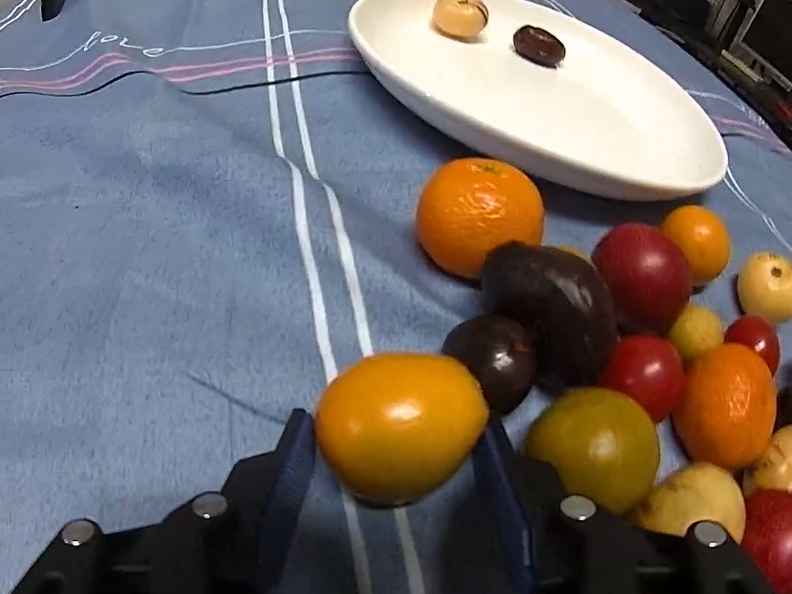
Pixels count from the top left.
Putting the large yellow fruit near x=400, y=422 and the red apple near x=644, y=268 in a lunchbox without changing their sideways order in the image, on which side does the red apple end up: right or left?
right
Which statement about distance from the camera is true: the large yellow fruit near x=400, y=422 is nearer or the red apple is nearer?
the large yellow fruit is nearer
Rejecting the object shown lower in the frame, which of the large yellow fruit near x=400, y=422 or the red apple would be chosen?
the red apple
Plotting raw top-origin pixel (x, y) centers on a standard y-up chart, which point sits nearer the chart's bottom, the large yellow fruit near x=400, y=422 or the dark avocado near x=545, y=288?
the dark avocado
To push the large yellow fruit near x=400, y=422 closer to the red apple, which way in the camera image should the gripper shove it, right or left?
right
